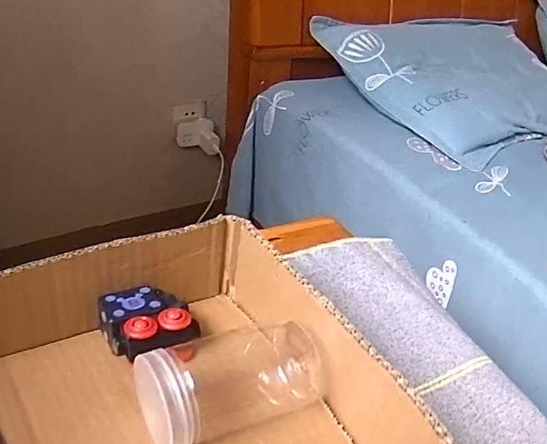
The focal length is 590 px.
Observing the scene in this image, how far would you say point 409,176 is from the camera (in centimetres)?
91.4

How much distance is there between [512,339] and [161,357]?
0.606m

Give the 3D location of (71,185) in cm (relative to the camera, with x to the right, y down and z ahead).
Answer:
(-44.2, -8.9, 126.3)

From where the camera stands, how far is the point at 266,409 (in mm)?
312

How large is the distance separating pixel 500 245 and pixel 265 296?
20.70 inches

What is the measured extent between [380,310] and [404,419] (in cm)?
17.6

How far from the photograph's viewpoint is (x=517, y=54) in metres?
1.362

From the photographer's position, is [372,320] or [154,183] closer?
[372,320]

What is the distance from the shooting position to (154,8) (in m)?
1.181

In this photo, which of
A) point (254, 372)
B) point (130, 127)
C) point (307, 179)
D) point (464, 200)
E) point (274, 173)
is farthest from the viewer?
point (130, 127)

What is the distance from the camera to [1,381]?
1.040 feet

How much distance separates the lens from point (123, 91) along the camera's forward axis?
4.052 ft

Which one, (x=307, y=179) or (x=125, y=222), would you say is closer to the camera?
(x=307, y=179)

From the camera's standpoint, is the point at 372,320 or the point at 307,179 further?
the point at 307,179

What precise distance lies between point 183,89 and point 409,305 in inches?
38.77

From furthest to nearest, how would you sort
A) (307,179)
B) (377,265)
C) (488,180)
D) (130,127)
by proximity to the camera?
(130,127) → (307,179) → (488,180) → (377,265)

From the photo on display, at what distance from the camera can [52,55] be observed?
110.6 cm

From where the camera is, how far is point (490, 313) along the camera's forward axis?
77.5 centimetres

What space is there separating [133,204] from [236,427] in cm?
113.8

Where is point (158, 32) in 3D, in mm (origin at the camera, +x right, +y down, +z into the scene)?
(-225, -414, 1214)

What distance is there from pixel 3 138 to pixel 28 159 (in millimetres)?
77

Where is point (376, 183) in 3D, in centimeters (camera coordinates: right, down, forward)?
(16.6, -6.5, 93.7)

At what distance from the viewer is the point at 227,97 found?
4.582ft
